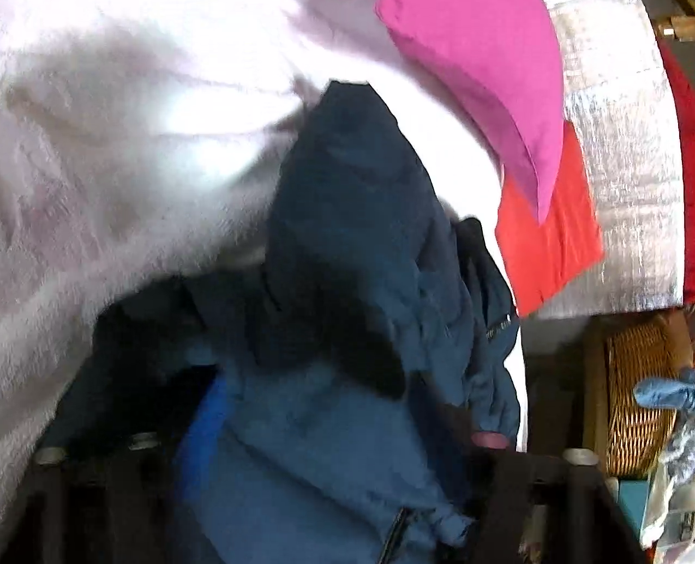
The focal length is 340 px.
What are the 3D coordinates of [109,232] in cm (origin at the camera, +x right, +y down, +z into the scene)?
(-8.5, -1.8, 9.7)

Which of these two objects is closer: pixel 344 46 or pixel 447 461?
pixel 447 461

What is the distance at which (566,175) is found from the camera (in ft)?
2.214

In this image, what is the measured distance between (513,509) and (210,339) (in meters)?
0.097

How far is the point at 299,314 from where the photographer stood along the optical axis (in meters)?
0.120

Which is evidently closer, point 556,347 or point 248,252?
point 248,252

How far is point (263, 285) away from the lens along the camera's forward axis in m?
0.120

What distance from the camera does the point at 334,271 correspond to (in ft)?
0.416

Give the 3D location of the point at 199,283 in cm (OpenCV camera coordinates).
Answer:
(-5.1, 0.1, 10.8)

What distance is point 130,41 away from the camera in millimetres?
108

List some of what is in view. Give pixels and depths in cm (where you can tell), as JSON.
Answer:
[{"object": "wooden bed rail", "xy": [684, 29]}, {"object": "large dark blue jacket", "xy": [351, 252], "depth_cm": 13.2}, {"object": "red cushion", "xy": [547, 241], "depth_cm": 71.5}, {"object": "wicker basket", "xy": [632, 437]}, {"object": "silver foil sheet", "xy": [613, 133]}, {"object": "pink cushion", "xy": [472, 52], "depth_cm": 20.9}]

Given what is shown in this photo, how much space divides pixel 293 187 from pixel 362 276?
0.048 meters

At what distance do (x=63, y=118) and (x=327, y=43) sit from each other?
0.866 feet

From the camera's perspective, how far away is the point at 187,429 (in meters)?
0.067

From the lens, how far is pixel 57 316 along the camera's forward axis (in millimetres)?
78

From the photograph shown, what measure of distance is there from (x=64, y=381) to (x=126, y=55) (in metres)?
0.148

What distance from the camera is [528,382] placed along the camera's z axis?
1190 mm

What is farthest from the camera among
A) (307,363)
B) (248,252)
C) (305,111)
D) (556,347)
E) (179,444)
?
(556,347)
